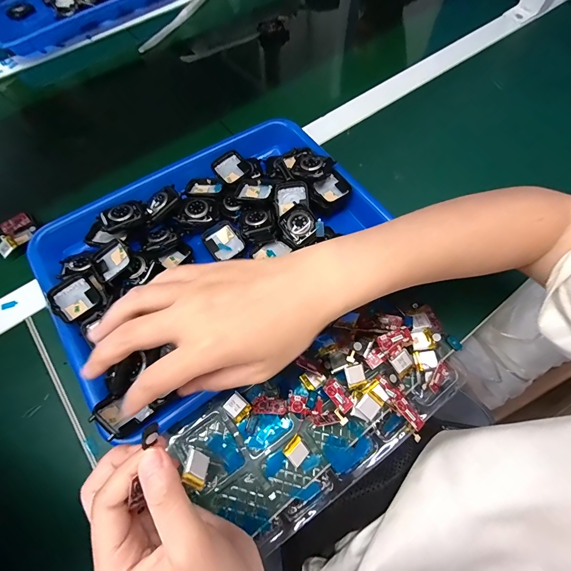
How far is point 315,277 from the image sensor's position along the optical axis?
0.204 metres

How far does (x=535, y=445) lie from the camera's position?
227 mm

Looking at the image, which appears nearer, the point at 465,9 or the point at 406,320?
the point at 406,320

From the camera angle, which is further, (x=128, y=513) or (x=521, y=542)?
(x=521, y=542)

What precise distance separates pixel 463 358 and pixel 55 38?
3.282ft

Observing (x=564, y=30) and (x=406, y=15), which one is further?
(x=406, y=15)

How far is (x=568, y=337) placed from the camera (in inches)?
9.52

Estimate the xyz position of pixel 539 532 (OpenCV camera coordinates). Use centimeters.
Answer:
(15.9, 15.5, 20.1)

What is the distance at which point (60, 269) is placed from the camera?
1.057 feet

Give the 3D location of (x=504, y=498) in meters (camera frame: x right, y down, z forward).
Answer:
(0.159, 0.154, 0.232)

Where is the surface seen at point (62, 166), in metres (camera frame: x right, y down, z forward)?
(-0.669, -0.357, 0.959)

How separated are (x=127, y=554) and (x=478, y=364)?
0.759 m

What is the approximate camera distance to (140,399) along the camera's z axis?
18.7 cm

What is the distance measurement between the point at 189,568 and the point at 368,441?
0.173 meters

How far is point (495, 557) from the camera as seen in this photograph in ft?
0.699

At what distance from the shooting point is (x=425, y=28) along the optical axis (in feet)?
3.162

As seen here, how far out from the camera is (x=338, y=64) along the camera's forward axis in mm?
935

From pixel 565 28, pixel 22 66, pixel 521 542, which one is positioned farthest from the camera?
pixel 22 66

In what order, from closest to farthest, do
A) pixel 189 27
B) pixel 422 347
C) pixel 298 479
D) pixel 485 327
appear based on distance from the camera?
1. pixel 298 479
2. pixel 422 347
3. pixel 189 27
4. pixel 485 327

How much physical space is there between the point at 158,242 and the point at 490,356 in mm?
772

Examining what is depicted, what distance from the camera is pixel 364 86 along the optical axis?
1.015 m

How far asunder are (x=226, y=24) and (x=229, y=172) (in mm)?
507

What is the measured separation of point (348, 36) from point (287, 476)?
1076mm
